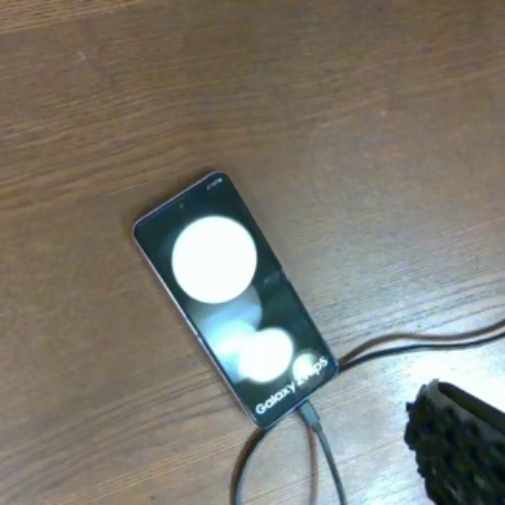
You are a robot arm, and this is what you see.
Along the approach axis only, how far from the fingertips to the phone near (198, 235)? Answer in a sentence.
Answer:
Projected onto the approach axis, the distance from the fingertips to the phone near (198, 235) comes to 21.0 cm.
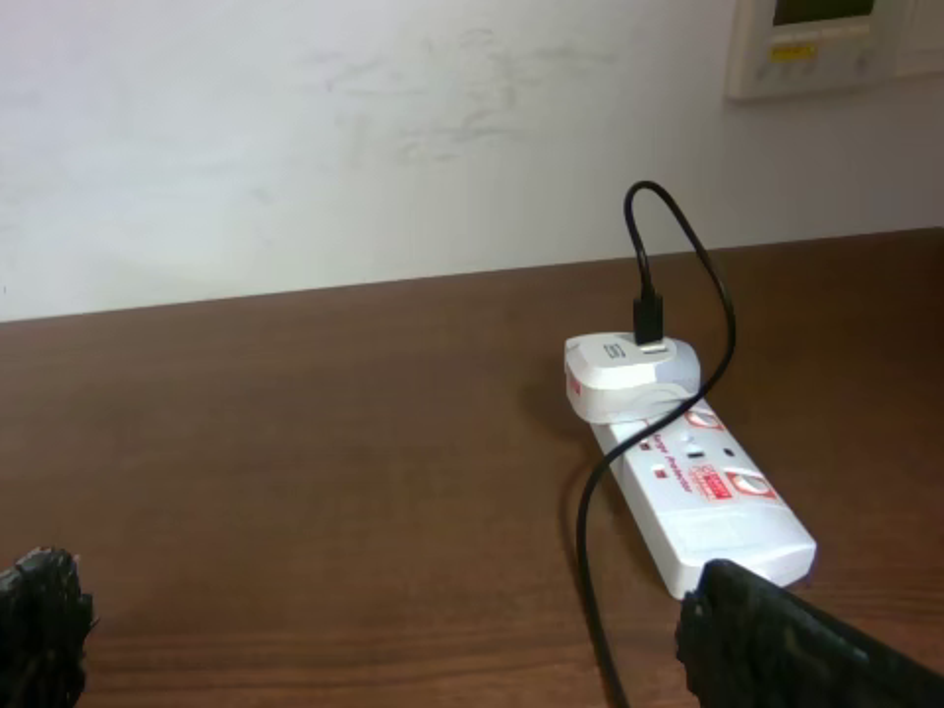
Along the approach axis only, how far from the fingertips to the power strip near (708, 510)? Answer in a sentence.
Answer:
Projected onto the approach axis, the distance from the fingertips to the power strip near (708, 510) comes to 16.5 cm.
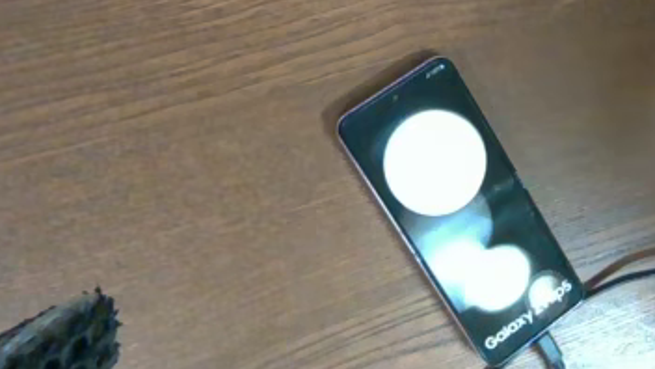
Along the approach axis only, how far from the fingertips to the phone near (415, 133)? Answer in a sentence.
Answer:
Projected onto the approach axis, the distance from the fingertips to the phone near (415, 133) comes to 21.0 cm.
